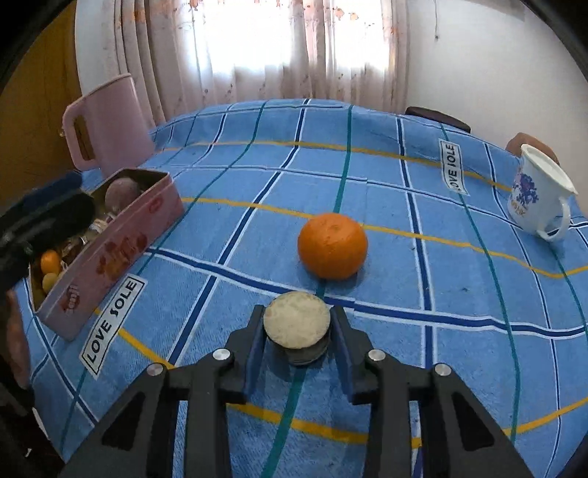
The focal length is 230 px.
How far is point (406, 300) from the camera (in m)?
0.136
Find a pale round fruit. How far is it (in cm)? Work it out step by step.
Pixel: (297, 319)
Endpoints: (263, 320), (330, 320)
Apparent size = 330 - 263 = 67 px
True size ≈ 3.2 cm
Depth = focal length × true size / apparent size = 230 × 3.2 / 67 = 11.0 cm
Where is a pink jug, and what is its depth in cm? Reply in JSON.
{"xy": [121, 141], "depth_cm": 31.2}
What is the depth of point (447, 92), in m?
1.395
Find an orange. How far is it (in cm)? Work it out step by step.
Pixel: (331, 241)
Endpoints: (298, 243), (367, 248)
Apparent size = √((367 - 298)² + (248 - 243)²) = 69 px
True size ≈ 4.5 cm
Depth = focal length × true size / apparent size = 230 × 4.5 / 69 = 15.0 cm
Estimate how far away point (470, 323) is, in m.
0.116
